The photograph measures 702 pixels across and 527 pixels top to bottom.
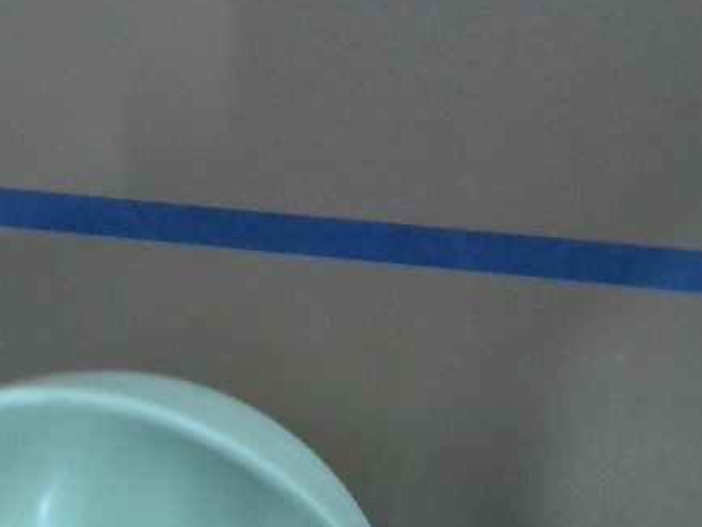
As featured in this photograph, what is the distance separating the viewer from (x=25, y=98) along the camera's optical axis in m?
0.18

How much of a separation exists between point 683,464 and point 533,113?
0.09 metres

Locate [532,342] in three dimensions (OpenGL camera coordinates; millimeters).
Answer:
(43, -19, -181)

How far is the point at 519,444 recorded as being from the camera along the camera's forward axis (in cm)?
18.7

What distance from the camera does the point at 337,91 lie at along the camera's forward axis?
17.4 centimetres

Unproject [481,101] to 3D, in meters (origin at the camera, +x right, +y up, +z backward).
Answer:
(0.030, 0.037, -0.171)

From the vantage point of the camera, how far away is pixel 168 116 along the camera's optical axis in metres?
0.18

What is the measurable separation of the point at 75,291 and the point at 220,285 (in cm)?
3.9

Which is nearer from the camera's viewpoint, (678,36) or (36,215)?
(678,36)

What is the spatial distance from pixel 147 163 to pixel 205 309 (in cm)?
3.9

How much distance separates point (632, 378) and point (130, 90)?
5.46 inches

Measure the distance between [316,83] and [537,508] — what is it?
11.7 centimetres

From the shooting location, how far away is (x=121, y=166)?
0.18 m

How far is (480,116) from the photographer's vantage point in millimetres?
171

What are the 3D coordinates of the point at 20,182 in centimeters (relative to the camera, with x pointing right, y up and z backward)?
(-8.4, 2.0, -18.8)

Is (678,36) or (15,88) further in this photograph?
(15,88)

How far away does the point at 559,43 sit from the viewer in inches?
6.53

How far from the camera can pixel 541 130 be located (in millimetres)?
170

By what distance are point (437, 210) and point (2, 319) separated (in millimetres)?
117

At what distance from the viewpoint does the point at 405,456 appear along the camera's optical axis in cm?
19.1
